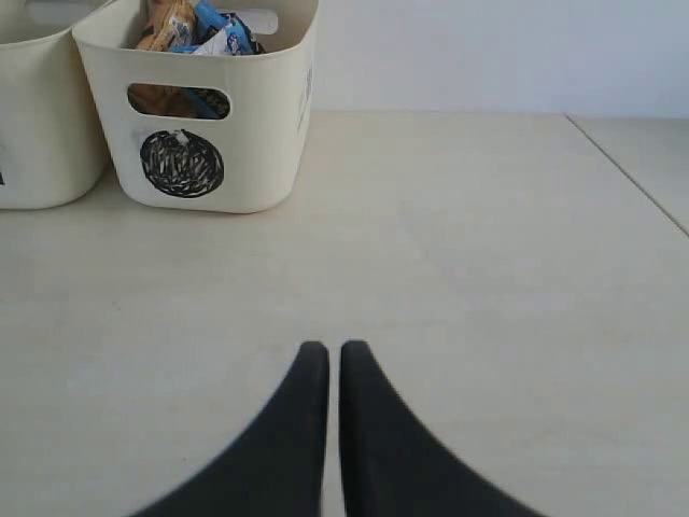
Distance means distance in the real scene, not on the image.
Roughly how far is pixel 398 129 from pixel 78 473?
489 millimetres

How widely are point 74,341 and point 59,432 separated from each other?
0.069 meters

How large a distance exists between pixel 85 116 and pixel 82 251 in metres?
0.117

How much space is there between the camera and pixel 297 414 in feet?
0.277

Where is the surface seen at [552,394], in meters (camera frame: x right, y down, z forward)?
(0.131, 0.099, 0.334)

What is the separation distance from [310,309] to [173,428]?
122mm

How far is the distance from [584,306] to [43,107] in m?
0.437

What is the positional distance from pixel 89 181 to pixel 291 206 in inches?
7.18

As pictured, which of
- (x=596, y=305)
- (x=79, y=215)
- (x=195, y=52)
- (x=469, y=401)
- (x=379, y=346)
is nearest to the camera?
(x=469, y=401)

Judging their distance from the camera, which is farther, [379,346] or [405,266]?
[405,266]

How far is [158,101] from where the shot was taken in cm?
44.5

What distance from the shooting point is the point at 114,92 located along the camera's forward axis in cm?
40.3

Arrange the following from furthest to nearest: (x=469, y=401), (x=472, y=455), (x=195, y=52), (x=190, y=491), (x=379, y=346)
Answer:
(x=195, y=52) > (x=379, y=346) > (x=469, y=401) > (x=472, y=455) > (x=190, y=491)

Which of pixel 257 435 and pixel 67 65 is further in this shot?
pixel 67 65

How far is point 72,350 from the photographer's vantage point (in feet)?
1.123

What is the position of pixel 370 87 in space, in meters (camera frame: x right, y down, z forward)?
(0.035, -0.184, 0.659)

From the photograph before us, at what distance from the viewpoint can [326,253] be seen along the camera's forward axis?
437 millimetres

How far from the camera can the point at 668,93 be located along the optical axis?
0.687m

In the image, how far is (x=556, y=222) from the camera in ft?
1.622

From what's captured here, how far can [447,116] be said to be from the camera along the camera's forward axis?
26.82 inches

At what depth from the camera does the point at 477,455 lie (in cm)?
29.8

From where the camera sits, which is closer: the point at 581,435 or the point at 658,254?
the point at 581,435

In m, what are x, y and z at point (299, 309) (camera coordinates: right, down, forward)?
(-0.031, 0.053, 0.383)
